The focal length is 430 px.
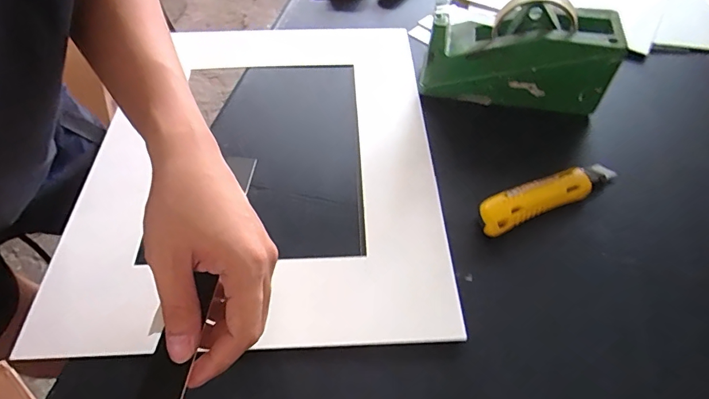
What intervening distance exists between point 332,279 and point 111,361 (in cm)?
18.7

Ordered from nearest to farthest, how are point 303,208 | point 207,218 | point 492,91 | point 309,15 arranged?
1. point 207,218
2. point 303,208
3. point 492,91
4. point 309,15

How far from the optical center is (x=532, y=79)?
0.476 meters

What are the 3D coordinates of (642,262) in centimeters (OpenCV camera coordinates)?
(25.9, 5.7, 39.5)

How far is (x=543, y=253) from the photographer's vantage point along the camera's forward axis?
0.410 m

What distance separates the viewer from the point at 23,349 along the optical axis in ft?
1.153

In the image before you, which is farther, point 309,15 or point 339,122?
point 309,15

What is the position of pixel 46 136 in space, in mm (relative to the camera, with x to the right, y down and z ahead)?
(-245, -50, 342)

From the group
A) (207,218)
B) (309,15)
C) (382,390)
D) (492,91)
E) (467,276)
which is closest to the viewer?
(207,218)

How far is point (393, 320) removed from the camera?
36.1 centimetres

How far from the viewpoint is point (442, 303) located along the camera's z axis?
36.6 cm

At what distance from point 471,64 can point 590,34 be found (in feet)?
0.388

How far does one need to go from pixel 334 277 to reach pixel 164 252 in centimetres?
17.0

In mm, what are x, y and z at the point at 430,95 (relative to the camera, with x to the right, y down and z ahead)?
(89, -122, 509)

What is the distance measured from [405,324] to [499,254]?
0.121m

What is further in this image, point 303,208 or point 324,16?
point 324,16

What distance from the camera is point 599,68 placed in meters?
0.450

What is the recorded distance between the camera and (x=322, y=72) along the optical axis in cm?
55.3

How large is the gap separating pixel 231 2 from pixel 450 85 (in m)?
1.796

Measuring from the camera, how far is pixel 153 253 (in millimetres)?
255

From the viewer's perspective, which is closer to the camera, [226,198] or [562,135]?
[226,198]

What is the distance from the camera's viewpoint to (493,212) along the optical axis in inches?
15.93

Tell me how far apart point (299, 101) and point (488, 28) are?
23.4cm
